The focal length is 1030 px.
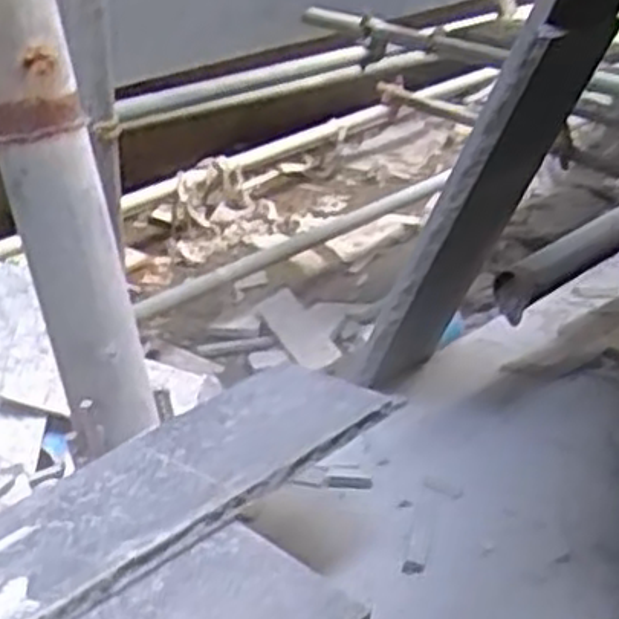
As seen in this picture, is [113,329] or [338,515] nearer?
[338,515]

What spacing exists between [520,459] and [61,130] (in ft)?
2.109

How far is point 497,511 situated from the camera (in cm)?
102.3

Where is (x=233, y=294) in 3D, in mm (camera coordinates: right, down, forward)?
(-203, -39, 2715)

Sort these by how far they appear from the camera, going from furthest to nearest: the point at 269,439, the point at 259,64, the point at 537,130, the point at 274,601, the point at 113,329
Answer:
the point at 259,64 > the point at 113,329 > the point at 537,130 > the point at 269,439 > the point at 274,601

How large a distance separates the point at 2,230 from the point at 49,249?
65.63 inches

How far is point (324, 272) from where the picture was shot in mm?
2960

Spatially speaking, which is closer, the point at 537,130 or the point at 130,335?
the point at 537,130

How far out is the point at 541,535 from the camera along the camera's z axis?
990mm

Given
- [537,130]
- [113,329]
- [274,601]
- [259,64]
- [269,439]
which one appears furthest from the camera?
[259,64]

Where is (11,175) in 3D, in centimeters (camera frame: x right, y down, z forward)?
(-36.6, -16.4, 126.3)

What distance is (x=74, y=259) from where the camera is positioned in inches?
49.73

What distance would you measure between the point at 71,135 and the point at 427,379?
0.529m

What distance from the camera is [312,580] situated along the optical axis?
0.730 m

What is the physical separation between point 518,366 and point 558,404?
105mm

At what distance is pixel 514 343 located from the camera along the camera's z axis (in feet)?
4.411

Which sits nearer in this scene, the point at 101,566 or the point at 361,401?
the point at 101,566

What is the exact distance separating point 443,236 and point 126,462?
41.5 cm

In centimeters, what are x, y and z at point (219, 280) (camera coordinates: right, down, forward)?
(-23.8, -7.5, 271.1)

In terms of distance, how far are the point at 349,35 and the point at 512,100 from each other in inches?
70.86

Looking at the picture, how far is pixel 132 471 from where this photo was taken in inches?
32.53

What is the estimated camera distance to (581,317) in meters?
1.379

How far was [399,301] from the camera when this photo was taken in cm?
112.6
